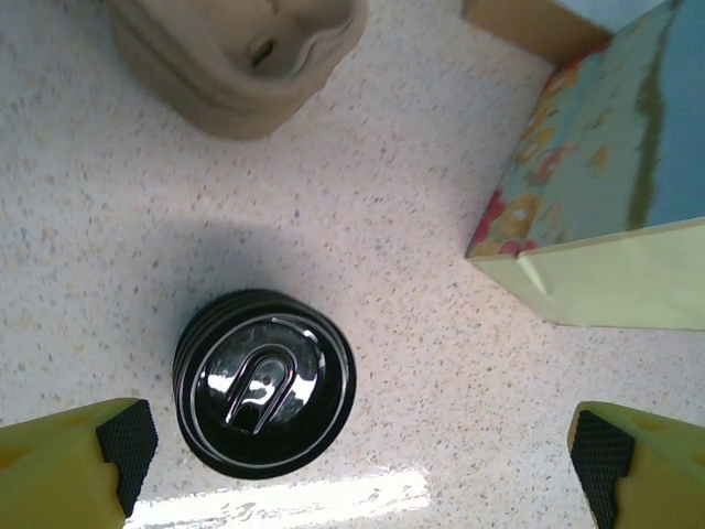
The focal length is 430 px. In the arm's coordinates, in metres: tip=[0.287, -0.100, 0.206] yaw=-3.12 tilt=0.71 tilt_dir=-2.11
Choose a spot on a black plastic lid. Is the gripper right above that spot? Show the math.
Black plastic lid: at (266, 380)
Where the gripper would land: (247, 357)
Error right in the picture ≈ 0.010 m
Error up in the picture ≈ -0.012 m
Picture right, in the arm's axes = (cos(yaw), sin(yaw)) = (cos(-3.12), sin(-3.12)) = (-1.000, -0.022)
Picture up, in the arm's axes = (-sin(yaw), cos(yaw)) = (0.022, -1.000)
Move = error right × picture right + error up × picture up = 0.010 × (-1.000, -0.022) + (-0.012) × (0.022, -1.000) = (-0.010, 0.012) m
Target = tip + move = (0.287, -0.100) + (-0.010, 0.012) = (0.277, -0.088) m
Distance to move = √((-0.010)² + 0.012²) = 0.016 m
Lined up (within 0.02 m)? 0.016 < 0.02, so yes
